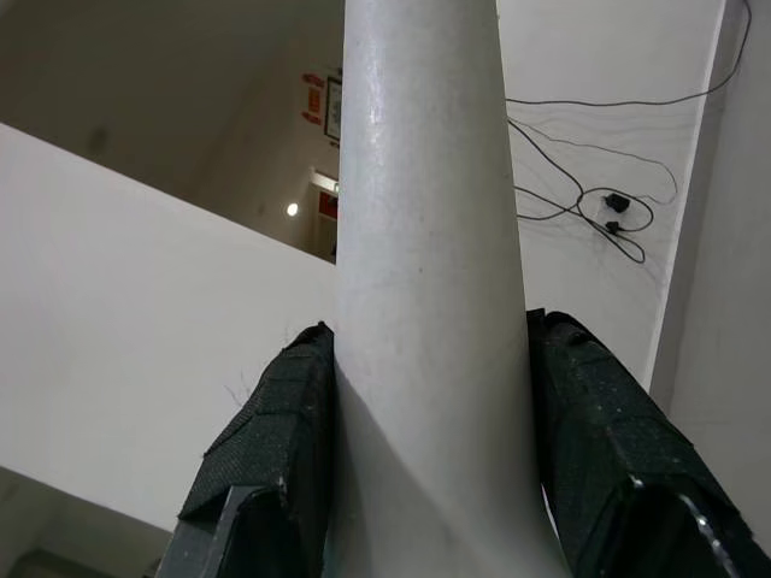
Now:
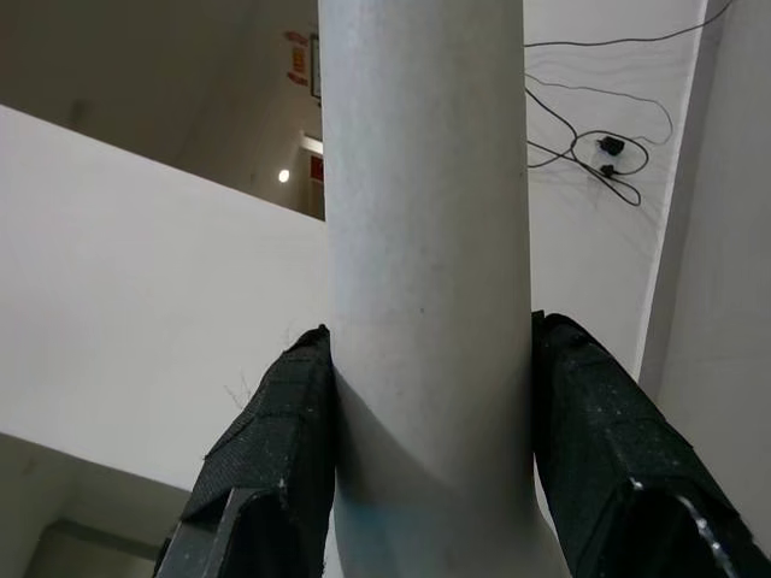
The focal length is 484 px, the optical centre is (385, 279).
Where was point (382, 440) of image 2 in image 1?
moved
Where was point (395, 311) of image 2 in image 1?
moved
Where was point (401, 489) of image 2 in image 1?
moved
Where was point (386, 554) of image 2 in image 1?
moved
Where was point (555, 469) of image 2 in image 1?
on the gripper
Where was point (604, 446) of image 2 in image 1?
on the gripper
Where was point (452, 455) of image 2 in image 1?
moved
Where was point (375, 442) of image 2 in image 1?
moved
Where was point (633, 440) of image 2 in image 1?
on the gripper
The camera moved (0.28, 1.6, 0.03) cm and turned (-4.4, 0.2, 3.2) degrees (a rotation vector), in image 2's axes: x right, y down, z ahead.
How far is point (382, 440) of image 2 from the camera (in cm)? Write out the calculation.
In image 1: it moved, so can't triangulate
Depth by eye ≈ 8.0 cm
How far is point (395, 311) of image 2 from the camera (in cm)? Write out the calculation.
In image 1: it moved, so can't triangulate
Depth by eye ≈ 7.6 cm
